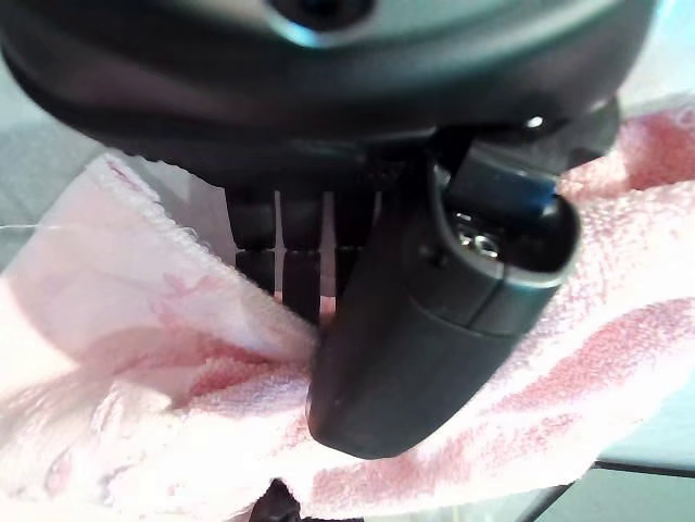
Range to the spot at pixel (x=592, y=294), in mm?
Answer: About 95 mm.
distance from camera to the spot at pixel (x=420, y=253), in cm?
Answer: About 5.7 cm.
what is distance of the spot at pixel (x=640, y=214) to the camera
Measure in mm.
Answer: About 93 mm.
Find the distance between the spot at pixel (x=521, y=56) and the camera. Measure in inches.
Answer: About 1.7 in.
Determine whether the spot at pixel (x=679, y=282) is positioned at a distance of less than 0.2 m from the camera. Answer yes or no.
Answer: Yes.
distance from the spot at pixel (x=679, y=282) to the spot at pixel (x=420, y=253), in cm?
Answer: About 9.0 cm.
